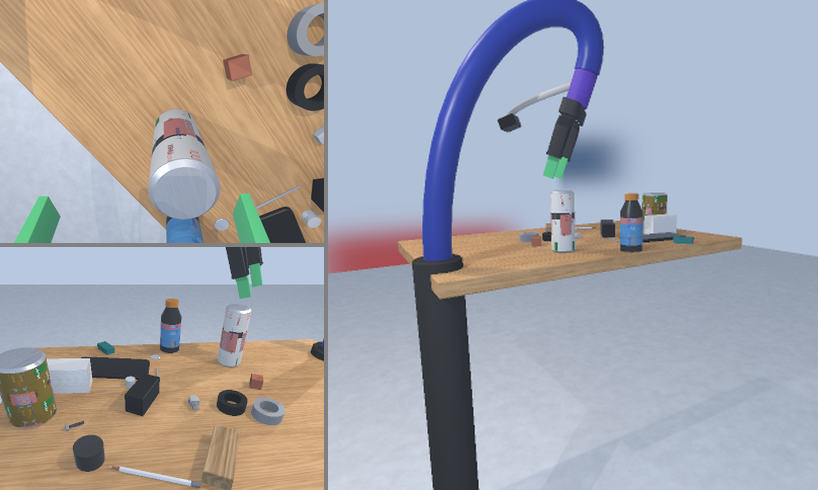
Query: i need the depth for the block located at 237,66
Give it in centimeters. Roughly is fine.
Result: 24 cm.
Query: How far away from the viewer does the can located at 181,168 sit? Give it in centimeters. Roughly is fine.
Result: 15 cm.
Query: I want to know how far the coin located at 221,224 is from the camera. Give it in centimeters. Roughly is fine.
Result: 33 cm.
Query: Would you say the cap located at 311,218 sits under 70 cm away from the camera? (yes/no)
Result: Yes.
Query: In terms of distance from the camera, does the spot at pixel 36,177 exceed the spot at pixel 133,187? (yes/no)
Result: Yes.
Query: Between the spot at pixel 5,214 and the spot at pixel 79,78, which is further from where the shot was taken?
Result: The spot at pixel 5,214.
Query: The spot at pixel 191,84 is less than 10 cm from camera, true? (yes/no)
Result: No.
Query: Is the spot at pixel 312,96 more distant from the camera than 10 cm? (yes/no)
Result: Yes.
